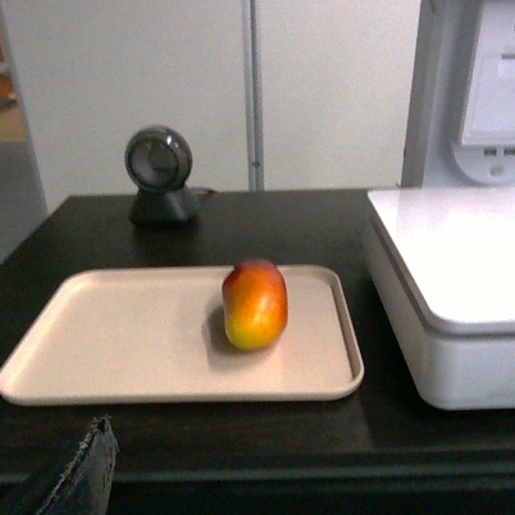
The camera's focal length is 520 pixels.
the mango less than 200 millimetres from the end effector fingertips
Yes or no? No
hmm, the beige tray... left of my hand or right? Left
Is the beige tray beyond where the jaws end up after a 670 millimetres advance along their pointing direction? Yes or no? No
